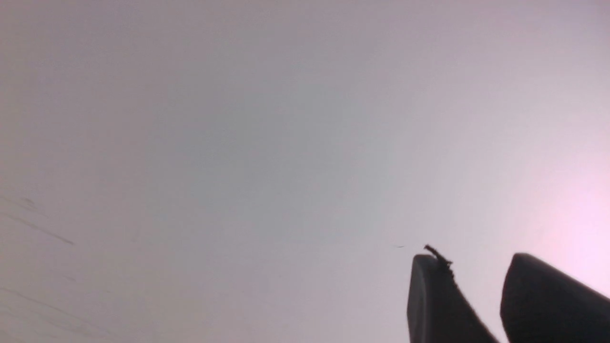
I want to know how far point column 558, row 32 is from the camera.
Close to 54.7 centimeters.
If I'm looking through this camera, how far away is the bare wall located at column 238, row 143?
That's 55.6 centimeters.
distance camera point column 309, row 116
It's about 55.0 centimeters away.
